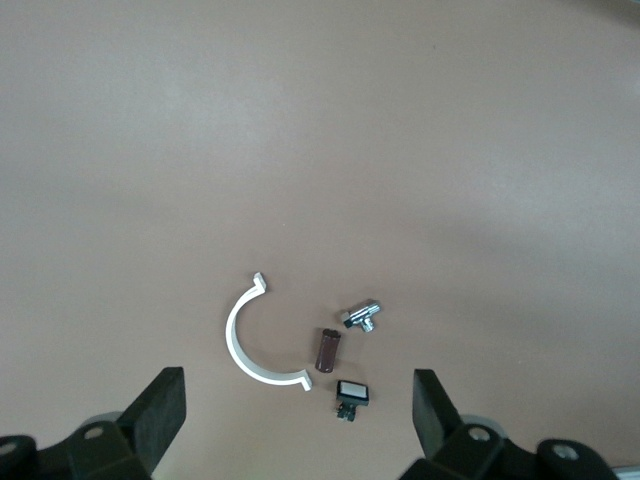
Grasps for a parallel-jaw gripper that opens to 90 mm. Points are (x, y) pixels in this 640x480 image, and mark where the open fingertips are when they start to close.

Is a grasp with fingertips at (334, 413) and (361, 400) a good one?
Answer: No

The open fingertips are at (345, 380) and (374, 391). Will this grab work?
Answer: No

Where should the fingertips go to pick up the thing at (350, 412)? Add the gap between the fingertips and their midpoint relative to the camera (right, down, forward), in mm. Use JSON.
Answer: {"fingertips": [[330, 396], [376, 403]], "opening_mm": 75, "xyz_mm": [48, 250, 620]}

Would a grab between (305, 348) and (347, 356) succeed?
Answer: Yes

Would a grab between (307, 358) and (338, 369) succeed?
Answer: Yes

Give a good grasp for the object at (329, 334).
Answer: [[312, 345], [342, 352]]

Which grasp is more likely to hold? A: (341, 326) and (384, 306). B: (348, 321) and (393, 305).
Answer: A

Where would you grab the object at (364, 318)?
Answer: [[354, 301], [372, 333]]

